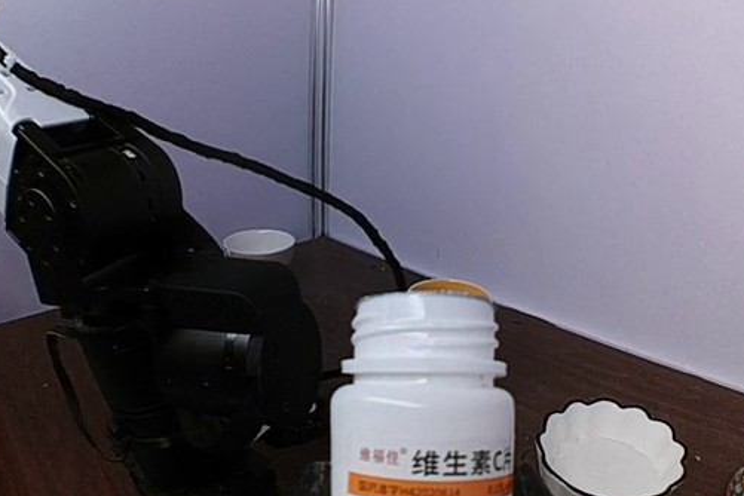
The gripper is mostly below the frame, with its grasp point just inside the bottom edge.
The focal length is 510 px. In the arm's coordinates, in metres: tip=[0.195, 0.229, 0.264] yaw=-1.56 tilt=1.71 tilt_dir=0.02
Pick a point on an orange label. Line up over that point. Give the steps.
Orange label: pixel (372, 487)
Spot straight below the gripper: (424, 491)
Offset right in the picture: about -0.010 m
Offset up in the picture: about -0.016 m
Picture right, in the arm's axes = (cos(yaw), sin(yaw)) = (cos(-1.56), sin(-1.56)) = (0.011, -1.000)
Picture up, in the arm's axes = (-sin(yaw), cos(yaw)) = (1.000, 0.011)
Move = offset right * picture right + offset up * picture up = -0.010 * (0.011, -1.000) + (-0.016) * (1.000, 0.011) = (-0.016, 0.010) m
Target = tip + move = (0.195, 0.229) + (-0.016, 0.010) = (0.179, 0.239) m
Distance to move = sqrt((-0.016)^2 + 0.010^2) = 0.019 m
Lined up already (within 0.02 m)? 0.019 < 0.02, so yes
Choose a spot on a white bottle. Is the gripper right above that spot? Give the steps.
White bottle: pixel (421, 425)
Spot straight below the gripper: (424, 491)
Offset right in the picture: about -0.002 m
Offset up in the picture: about -0.011 m (measured in the arm's xy plane; from this camera angle, the point appears above the landing spot)
Picture right, in the arm's axes = (cos(yaw), sin(yaw)) = (cos(-1.56), sin(-1.56)) = (0.011, -1.000)
Picture up, in the arm's axes = (-sin(yaw), cos(yaw)) = (1.000, 0.011)
Move = offset right * picture right + offset up * picture up = -0.002 * (0.011, -1.000) + (-0.011) * (1.000, 0.011) = (-0.011, 0.002) m
Target = tip + move = (0.195, 0.229) + (-0.011, 0.002) = (0.184, 0.231) m
Distance to move = sqrt((-0.011)^2 + 0.002^2) = 0.011 m
Lined up (within 0.02 m)? 0.011 < 0.02, so yes
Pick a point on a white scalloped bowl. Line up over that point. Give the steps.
White scalloped bowl: pixel (609, 458)
Spot straight below the gripper: (424, 491)
Offset right in the picture: about 0.186 m
Offset up in the picture: about 0.270 m
Picture right, in the arm's axes = (cos(yaw), sin(yaw)) = (cos(-1.56), sin(-1.56)) = (0.011, -1.000)
Picture up, in the arm's axes = (-sin(yaw), cos(yaw)) = (1.000, 0.011)
Move = offset right * picture right + offset up * picture up = 0.186 * (0.011, -1.000) + 0.270 * (1.000, 0.011) = (0.272, -0.183) m
Target = tip + move = (0.195, 0.229) + (0.272, -0.183) = (0.467, 0.046) m
Distance to move = sqrt(0.272^2 + (-0.183)^2) = 0.328 m
Lined up already (within 0.02 m)? 0.328 >= 0.02, so no
